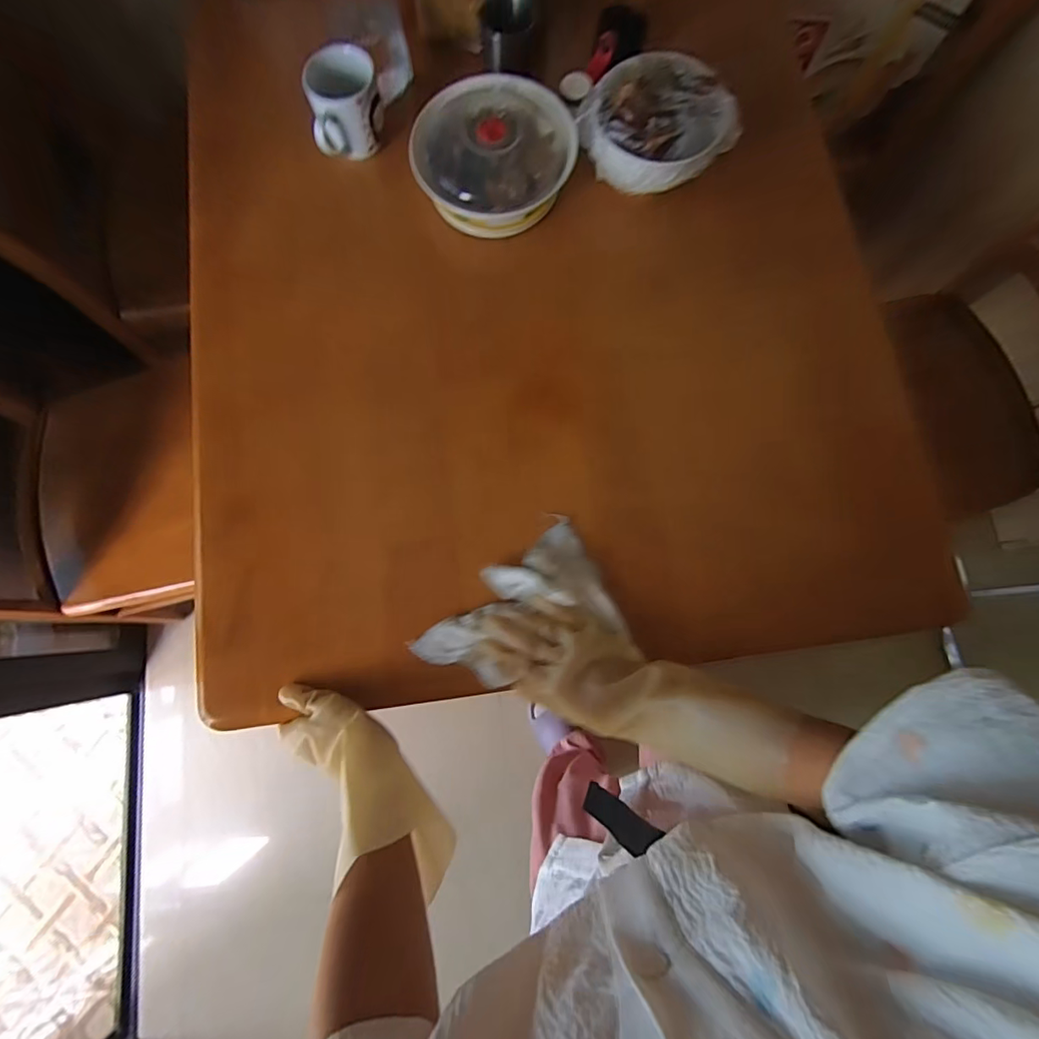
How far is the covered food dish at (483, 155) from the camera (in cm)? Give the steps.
Opposite edges: (408, 155), (578, 155)
Physical size ≈ 21.0 cm
Apparent size = 578 − 408 = 170 px
Focal length ≈ 490 px
Depth = focal length × physical size / apparent size = 490 × 21.0 / 170 = 60.5 cm
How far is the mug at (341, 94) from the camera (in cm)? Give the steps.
Opposite edges: (336, 42), (350, 160)
Physical size ≈ 14.6 cm
Apparent size = √((350 − 336)² + (160 − 42)²) = 119 px
Depth = focal length × physical size / apparent size = 490 × 14.6 / 119 = 60.1 cm
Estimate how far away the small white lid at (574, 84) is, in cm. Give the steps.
Opposite edges: (558, 86), (593, 86)
Physical size ≈ 4.2 cm
Apparent size = 593 − 558 = 35 px
Depth = focal length × physical size / apparent size = 490 × 4.2 / 35 = 58.8 cm
